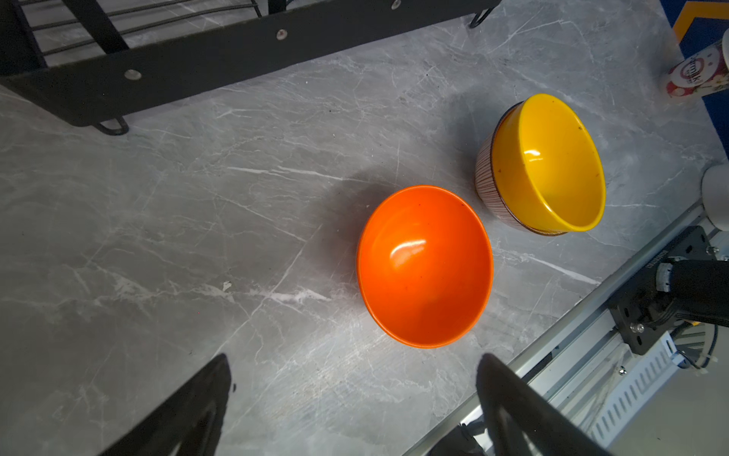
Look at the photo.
Tell me the distance from the viewpoint to the pale striped bowl seen at (487, 177). Round it.

0.22 m

How far away from the viewer does the spot at (335, 150) sit? Round it.

0.24 m

Estimate how far from the lens the orange bowl seen at (425, 267) is. Round it.

0.23 m

In this picture, how far from the camera is the spot at (606, 202)? Round it.

0.32 m

What's the depth of the yellow bowl seen at (547, 163) in this frame? Round it.

0.25 m

Guess how far the spot at (359, 133) is from the lens. Round it.

0.25 m

Is distance camera to the spot at (361, 129) smaller than 0.1 m? (Y/N)

N

I'm trying to tell which is farther from the camera, the spot at (532, 154) or the spot at (589, 343).

the spot at (589, 343)

